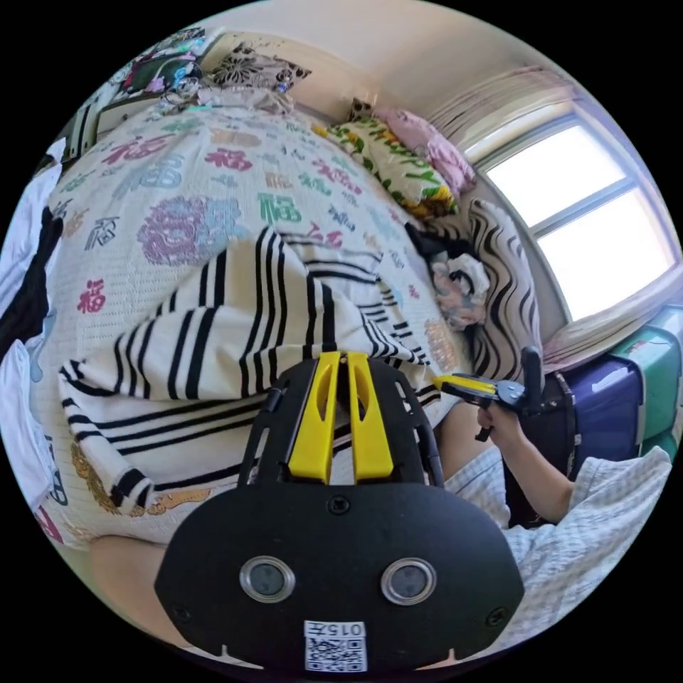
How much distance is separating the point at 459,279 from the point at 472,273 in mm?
60

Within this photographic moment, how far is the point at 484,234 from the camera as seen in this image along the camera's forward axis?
2.533ft

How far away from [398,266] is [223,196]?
52.3 cm

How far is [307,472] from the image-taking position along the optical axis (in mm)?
60

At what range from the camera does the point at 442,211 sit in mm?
1051

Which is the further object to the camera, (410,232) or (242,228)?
(410,232)

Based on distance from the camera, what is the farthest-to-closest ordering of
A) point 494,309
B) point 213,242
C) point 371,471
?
1. point 494,309
2. point 213,242
3. point 371,471

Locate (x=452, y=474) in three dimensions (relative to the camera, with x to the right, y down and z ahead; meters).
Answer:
(0.270, 0.317, 0.400)

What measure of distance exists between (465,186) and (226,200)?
161.9 centimetres

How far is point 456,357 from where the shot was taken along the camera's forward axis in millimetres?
663

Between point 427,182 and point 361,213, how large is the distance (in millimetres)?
685

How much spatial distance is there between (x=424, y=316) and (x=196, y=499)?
668mm

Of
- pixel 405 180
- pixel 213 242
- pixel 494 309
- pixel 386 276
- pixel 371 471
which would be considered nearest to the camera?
pixel 371 471

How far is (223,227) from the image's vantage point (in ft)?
0.89

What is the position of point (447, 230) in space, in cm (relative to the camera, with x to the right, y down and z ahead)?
(63.5, -71.8, 100.7)

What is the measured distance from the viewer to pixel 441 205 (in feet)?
3.29

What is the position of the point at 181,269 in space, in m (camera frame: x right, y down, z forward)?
(-0.236, -0.114, 0.218)

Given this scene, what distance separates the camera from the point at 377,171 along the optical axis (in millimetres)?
918

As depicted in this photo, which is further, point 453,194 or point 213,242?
point 453,194

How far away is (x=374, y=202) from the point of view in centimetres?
71.7

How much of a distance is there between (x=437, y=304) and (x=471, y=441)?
49.7 cm

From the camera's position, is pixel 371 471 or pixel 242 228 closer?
pixel 371 471

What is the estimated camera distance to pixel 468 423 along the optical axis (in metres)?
0.50
